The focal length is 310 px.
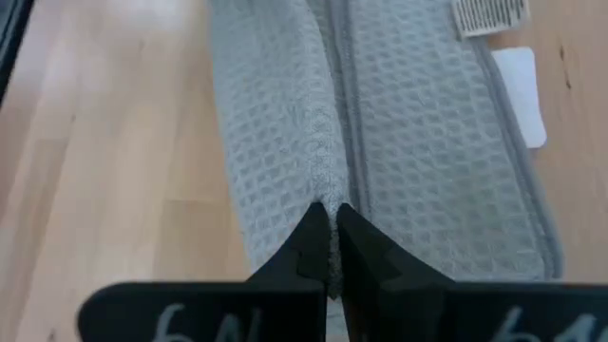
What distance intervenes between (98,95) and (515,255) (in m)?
0.273

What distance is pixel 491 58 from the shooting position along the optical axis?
0.143 metres

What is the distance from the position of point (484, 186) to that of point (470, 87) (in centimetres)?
4.6

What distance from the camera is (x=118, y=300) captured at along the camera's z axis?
1.42 inches

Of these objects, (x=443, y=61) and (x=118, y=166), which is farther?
(x=118, y=166)

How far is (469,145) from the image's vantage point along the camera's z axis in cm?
13.5

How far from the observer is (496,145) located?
132 mm

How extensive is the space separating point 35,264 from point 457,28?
292 millimetres

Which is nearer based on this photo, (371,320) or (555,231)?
(371,320)

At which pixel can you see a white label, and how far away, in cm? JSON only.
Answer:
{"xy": [518, 90], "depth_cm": 13.8}

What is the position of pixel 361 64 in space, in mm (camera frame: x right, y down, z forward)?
(30, -55, 157)

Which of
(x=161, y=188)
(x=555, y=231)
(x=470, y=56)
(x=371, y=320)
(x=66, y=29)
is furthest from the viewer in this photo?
(x=66, y=29)

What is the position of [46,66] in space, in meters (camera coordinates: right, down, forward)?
(-0.215, -0.088, 0.256)

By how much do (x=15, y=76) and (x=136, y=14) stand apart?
129 mm

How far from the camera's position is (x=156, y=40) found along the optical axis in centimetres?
22.3

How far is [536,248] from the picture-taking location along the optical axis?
11.9 centimetres

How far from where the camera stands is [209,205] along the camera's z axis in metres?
0.174

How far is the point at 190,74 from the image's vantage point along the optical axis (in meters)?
0.204
